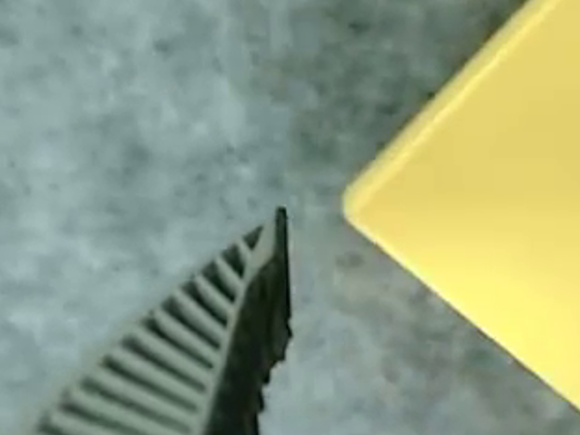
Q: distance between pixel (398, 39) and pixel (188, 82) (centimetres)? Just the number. 3.3
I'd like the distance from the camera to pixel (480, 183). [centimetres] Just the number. 12.0
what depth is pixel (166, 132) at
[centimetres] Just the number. 13.5
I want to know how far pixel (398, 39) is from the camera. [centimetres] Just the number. 12.5
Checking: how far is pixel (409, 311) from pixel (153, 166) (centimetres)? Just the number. 4.8
